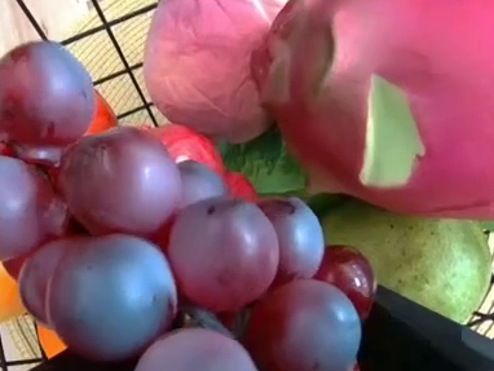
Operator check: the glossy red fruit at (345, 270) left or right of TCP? right
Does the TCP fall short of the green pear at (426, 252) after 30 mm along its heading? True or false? true
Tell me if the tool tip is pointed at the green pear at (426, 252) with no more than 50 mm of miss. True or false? false
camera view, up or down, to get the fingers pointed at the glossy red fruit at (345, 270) up
